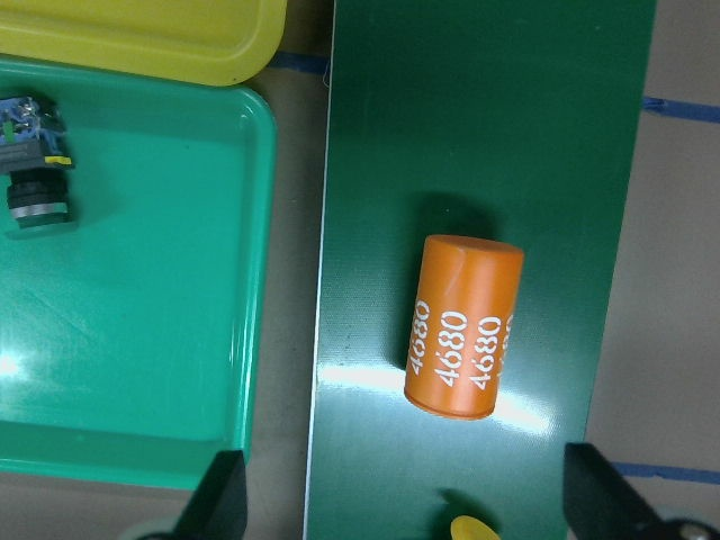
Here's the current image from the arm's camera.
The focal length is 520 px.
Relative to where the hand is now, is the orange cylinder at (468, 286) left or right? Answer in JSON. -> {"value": "right"}
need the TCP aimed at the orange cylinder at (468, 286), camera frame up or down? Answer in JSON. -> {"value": "up"}
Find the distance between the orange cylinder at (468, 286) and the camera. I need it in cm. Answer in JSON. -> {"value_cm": 22.2}
